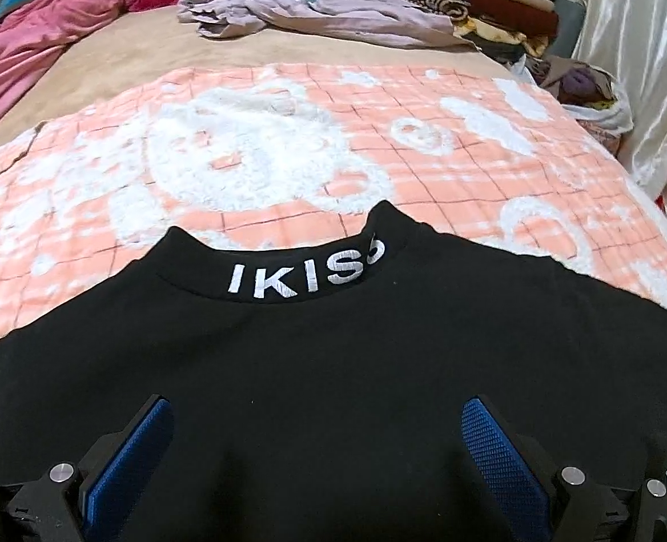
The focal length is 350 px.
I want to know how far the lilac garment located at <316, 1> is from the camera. 63.9 centimeters.
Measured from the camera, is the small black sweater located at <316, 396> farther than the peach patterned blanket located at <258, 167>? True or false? False.
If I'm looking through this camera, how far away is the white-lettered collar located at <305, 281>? 18.9 centimeters.
